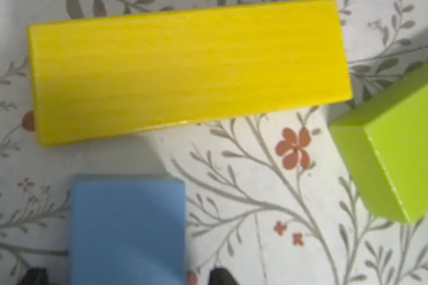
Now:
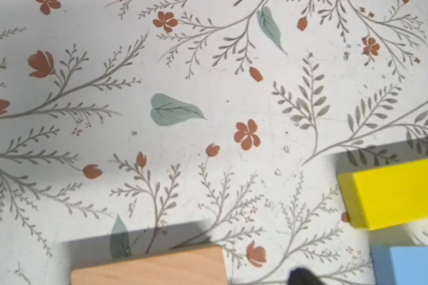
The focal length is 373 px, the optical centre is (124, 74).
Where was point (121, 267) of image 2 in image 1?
out of view
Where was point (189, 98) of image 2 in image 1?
out of view
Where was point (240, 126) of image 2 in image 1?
out of view
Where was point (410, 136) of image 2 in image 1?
out of view
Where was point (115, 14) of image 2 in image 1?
out of view
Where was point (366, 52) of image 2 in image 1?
out of view
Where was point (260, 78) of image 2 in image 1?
out of view
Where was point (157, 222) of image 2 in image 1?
out of view
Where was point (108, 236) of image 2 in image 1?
out of view
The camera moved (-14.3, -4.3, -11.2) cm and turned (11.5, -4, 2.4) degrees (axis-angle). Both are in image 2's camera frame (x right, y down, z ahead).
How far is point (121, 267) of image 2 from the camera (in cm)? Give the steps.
Match in image 1: out of view, so can't triangulate
Depth by eye ≈ 17.8 cm
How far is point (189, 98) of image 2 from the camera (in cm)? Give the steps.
Match in image 1: out of view, so can't triangulate
Depth by eye ≈ 22.3 cm
